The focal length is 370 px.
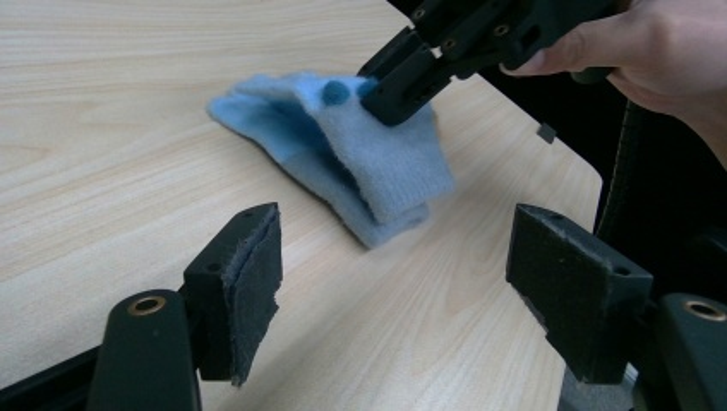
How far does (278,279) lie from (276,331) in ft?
0.182

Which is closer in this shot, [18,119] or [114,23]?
[18,119]

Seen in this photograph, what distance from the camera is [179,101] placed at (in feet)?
0.658

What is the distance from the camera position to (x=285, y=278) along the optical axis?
16.1 centimetres

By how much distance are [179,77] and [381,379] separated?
193mm

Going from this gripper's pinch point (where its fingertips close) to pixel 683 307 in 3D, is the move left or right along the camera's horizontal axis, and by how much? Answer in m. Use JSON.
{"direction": "right", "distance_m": 0.044}

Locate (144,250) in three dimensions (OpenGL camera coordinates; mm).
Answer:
(-84, -17, -142)

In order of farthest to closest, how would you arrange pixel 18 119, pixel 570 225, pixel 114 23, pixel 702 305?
pixel 114 23, pixel 18 119, pixel 570 225, pixel 702 305

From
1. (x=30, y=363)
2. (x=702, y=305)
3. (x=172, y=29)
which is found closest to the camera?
(x=702, y=305)

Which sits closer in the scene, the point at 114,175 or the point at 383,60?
the point at 114,175

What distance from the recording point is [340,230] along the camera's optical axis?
0.637 ft

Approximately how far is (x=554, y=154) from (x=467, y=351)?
31.1 centimetres

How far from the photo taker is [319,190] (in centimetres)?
19.0

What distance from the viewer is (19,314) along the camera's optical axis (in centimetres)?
11.2

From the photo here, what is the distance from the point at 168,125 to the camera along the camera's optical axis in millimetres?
186

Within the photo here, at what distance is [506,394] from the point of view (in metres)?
0.173

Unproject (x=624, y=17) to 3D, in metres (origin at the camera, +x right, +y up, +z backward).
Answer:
(0.113, 0.081, -0.159)

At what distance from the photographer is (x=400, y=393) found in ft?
0.495

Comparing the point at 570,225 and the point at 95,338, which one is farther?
the point at 95,338

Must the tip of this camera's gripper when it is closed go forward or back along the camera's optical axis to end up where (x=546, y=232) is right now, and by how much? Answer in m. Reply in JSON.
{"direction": "back", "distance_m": 0.028}

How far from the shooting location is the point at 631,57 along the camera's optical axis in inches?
6.35

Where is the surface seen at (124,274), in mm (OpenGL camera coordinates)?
(-86, -25, -133)

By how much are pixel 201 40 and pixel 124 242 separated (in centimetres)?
16.4

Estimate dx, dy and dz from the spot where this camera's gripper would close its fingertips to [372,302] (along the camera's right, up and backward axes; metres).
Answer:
(-0.005, -0.038, -0.061)

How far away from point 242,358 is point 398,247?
0.456ft

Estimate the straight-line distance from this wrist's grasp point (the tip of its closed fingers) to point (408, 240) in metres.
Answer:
0.101

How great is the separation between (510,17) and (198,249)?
15.6 cm
